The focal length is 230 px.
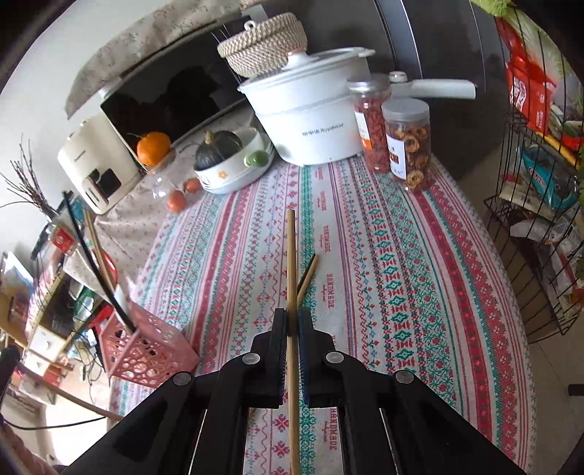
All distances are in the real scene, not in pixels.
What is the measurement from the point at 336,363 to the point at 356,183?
29.1 cm

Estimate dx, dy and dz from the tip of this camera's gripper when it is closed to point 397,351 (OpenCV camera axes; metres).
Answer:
(0.091, 0.047, 0.042)

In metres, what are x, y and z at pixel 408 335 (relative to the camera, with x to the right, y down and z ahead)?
(0.104, 0.071, 0.176)

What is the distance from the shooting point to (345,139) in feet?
1.012

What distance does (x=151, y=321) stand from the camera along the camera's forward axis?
0.700ft

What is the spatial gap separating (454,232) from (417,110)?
0.469 ft

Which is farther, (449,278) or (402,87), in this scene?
(402,87)

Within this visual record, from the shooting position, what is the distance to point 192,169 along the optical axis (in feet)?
1.492

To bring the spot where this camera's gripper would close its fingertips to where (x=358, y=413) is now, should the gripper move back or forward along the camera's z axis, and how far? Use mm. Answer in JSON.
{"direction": "back", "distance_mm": 76}

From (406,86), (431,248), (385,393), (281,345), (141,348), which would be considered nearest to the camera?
(385,393)

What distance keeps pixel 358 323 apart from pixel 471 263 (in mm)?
138

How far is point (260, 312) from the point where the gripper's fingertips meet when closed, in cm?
12.9

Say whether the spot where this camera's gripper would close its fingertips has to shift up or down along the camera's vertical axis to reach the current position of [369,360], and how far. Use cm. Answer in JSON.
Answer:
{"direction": "down", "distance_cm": 5.6}

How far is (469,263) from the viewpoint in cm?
18.3

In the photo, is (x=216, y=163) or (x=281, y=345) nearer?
(x=281, y=345)

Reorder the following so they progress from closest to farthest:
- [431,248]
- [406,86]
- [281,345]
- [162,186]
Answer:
1. [281,345]
2. [431,248]
3. [406,86]
4. [162,186]

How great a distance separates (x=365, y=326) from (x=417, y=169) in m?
0.199

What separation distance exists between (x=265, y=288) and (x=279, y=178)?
216mm

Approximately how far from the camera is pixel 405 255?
223 mm

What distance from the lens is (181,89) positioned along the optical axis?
391 mm

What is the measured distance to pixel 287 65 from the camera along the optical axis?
0.282m

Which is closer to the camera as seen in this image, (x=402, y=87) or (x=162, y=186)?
(x=402, y=87)

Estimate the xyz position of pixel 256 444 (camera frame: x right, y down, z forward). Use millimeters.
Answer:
(-36, 181, 159)

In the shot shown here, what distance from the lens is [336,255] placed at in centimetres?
25.7

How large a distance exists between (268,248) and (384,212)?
16.0 centimetres

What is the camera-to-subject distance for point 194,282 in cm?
31.8

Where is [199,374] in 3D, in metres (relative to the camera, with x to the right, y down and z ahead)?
(-0.112, 0.141, 0.227)
